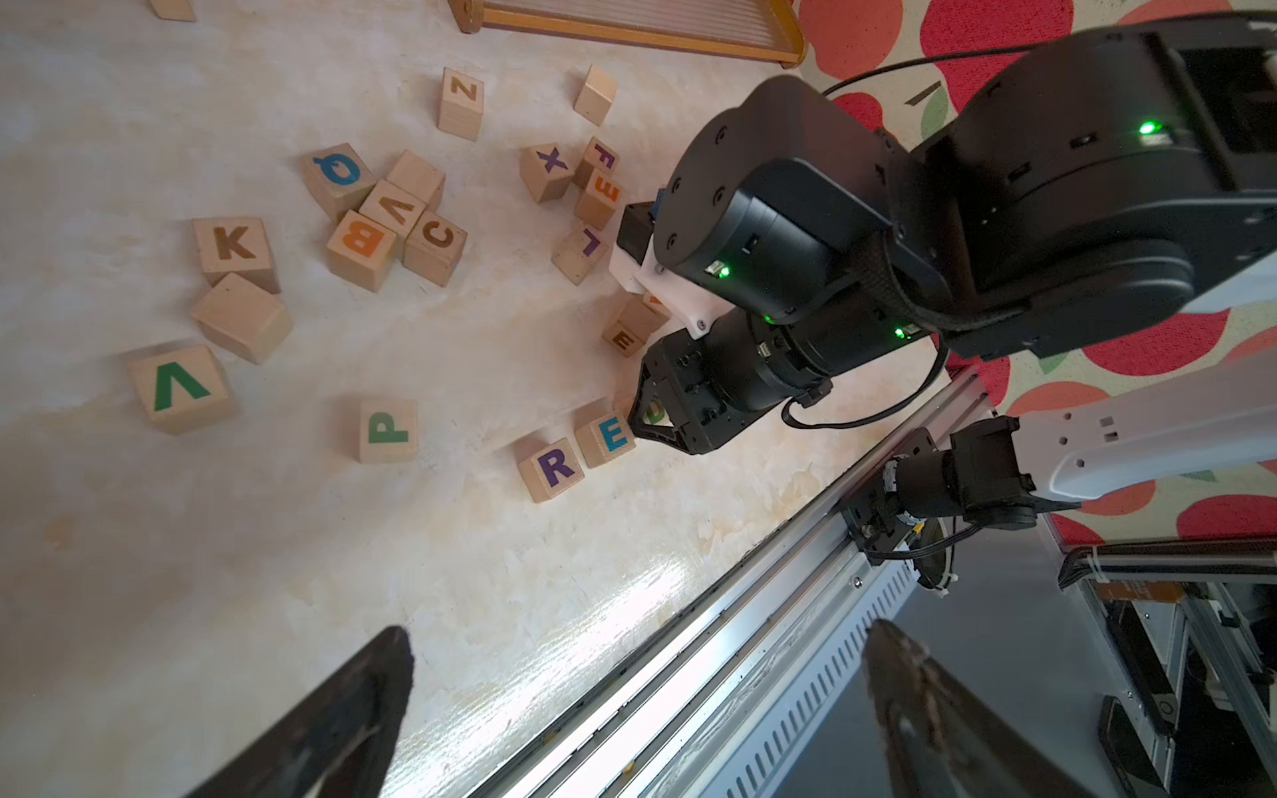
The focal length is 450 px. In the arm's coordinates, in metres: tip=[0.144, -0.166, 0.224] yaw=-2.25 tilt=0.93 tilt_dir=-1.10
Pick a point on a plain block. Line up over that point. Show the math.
Plain block: at (241, 317)
Spot straight below the gripper: (461, 591)
Offset right in the image ~ -0.129 m
Offset up in the image ~ 0.128 m
Image right, in the arm's axes = (cos(yaw), sin(yaw)) = (cos(-2.25), sin(-2.25)) = (-0.628, -0.778)
Image up, in the arm's axes = (-sin(yaw), cos(yaw)) = (0.778, -0.628)
Move = offset right * image right + offset up * image up = -0.129 * (-0.628, -0.778) + 0.128 * (0.778, -0.628) = (0.181, 0.020) m
New position = tip + move = (0.144, -0.166) + (0.181, 0.020) = (0.325, -0.146) m
Length of the move = sqrt(0.181**2 + 0.020**2) = 0.182 m
Lined up before moving (within 0.02 m)? 0.182 >= 0.02, so no
